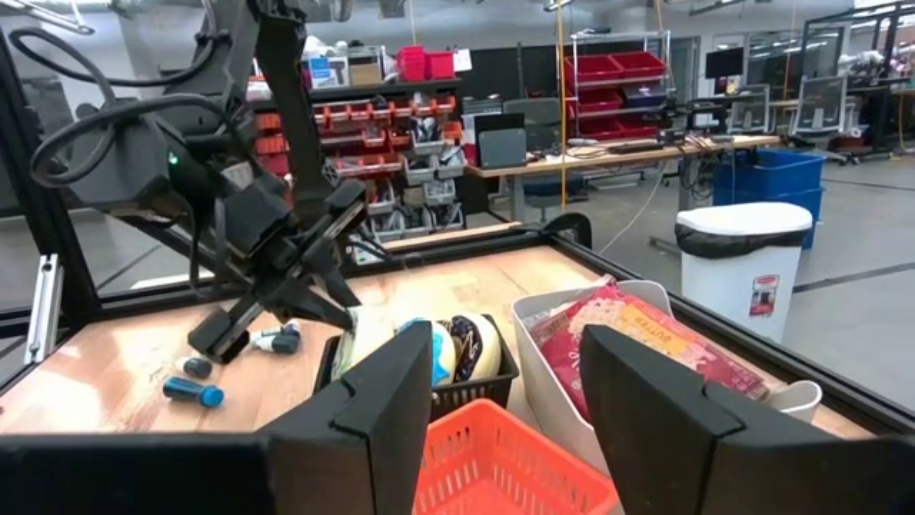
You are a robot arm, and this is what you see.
Operator: To tap the blue cap at (210, 395) on the edge nearest to the gripper, which edge should the gripper aim for, right or left as seen by the camera?
Robot: Right
Operator: If a tool sits on the left side of the blue cap at (210, 395) in the camera's view and pushes it sideways, will the blue cap at (210, 395) move away from the gripper?
Robot: No
